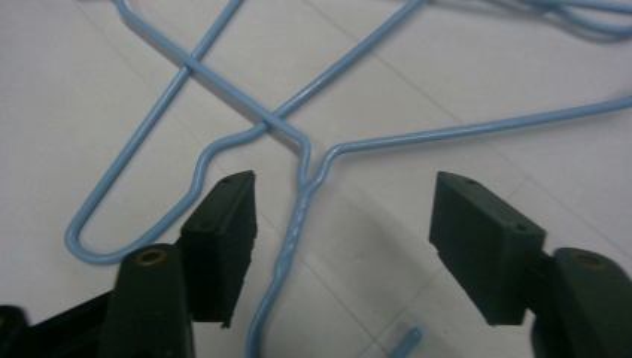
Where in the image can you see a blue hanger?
(298,217)

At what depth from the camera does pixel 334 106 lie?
0.498 ft

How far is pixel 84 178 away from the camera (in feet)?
0.481

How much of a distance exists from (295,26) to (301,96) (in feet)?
0.146

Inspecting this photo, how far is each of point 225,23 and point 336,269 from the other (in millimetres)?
137

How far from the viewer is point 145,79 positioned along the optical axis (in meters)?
0.162

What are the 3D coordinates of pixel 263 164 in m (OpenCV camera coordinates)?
(-0.023, -0.006, 0.144)

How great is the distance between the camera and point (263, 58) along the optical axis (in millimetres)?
163

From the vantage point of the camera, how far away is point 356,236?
13.2cm

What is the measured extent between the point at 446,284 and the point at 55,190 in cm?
17.3

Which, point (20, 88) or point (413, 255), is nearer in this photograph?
point (413, 255)

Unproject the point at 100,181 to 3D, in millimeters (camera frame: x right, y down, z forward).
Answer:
(-96, 1, 143)

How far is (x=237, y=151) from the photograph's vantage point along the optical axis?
5.78 inches

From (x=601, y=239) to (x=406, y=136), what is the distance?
0.281 feet

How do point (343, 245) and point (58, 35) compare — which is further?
point (58, 35)

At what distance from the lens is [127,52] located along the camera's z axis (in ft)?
0.551

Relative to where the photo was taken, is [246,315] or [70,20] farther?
[70,20]

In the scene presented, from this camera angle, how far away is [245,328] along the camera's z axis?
12.3cm
